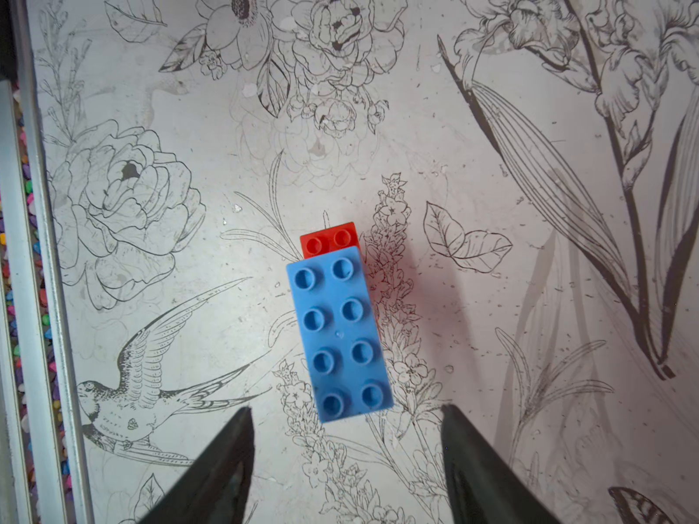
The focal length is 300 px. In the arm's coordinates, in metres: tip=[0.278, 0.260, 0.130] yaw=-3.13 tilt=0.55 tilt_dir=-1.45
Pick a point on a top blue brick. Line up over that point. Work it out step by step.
Top blue brick: at (338, 328)
Going straight down, the gripper lands at: (352, 396)
Error right in the picture ≈ -0.006 m
Error up in the picture ≈ 0.025 m
Picture right, in the arm's axes = (cos(yaw), sin(yaw)) = (cos(-3.13), sin(-3.13)) = (-1.000, -0.012)
Picture up, in the arm's axes = (-sin(yaw), cos(yaw)) = (0.012, -1.000)
Move = error right × picture right + error up × picture up = -0.006 × (-1.000, -0.012) + 0.025 × (0.012, -1.000) = (0.006, -0.025) m
Target = tip + move = (0.278, 0.260) + (0.006, -0.025) = (0.284, 0.235) m
Distance to move = √(0.006² + (-0.025)²) = 0.026 m
Lined up to begin with (within 0.02 m)? 0.026 ≥ 0.02, so no
